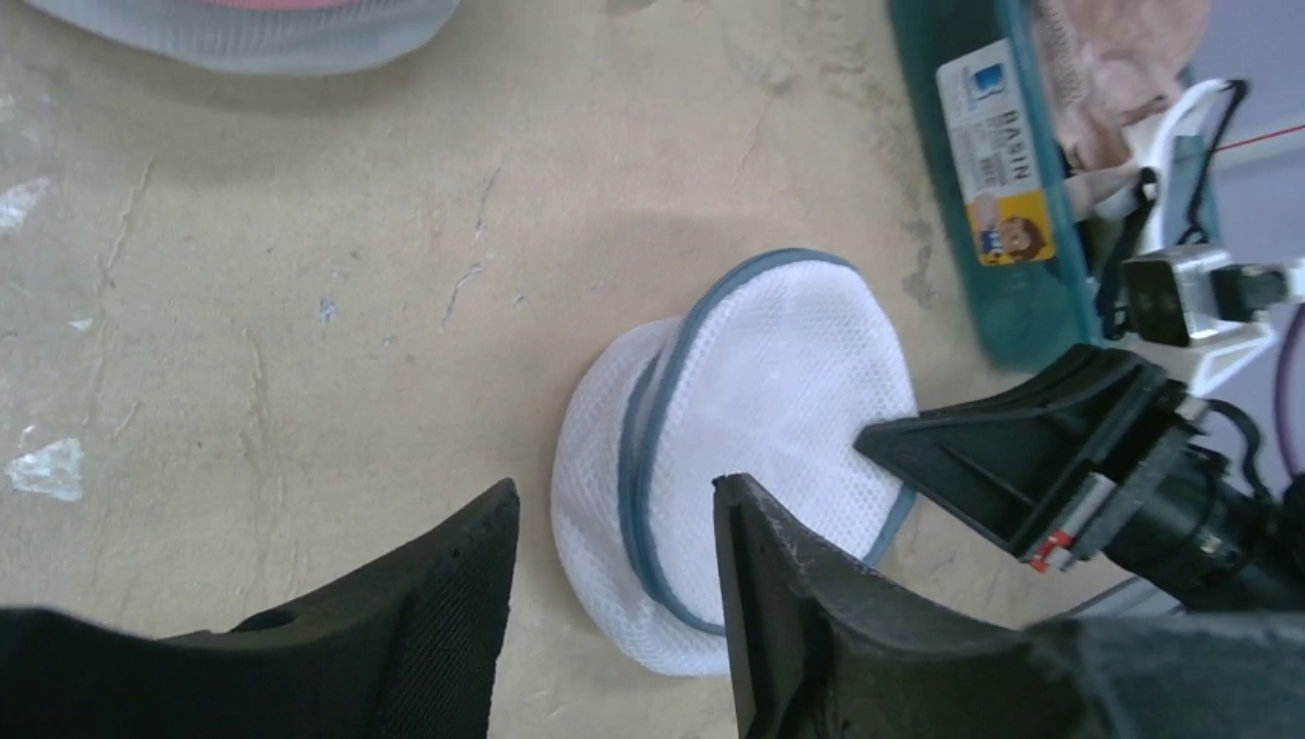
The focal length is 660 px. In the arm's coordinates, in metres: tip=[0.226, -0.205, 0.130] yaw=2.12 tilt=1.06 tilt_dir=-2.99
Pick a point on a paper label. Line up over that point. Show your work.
Paper label: pixel (990, 134)
Where the gripper would land: (457, 468)
Gap right in the picture: about 0.281 m
Gap up in the picture: about 0.188 m
Picture right, in the arm's axes = (cos(yaw), sin(yaw)) = (cos(2.12), sin(2.12)) = (-0.522, 0.853)
Picture up, in the arm's axes = (-sin(yaw), cos(yaw)) = (-0.853, -0.522)
Move = gap right * picture right + gap up * picture up = 0.281 * (-0.522, 0.853) + 0.188 * (-0.853, -0.522) = (-0.307, 0.142) m
Target = tip + move = (0.226, -0.205) + (-0.307, 0.142) = (-0.081, -0.063) m
Length of the move = sqrt((-0.307)^2 + 0.142^2) = 0.338 m
Lined up to begin with (within 0.02 m)? 0.338 >= 0.02, so no
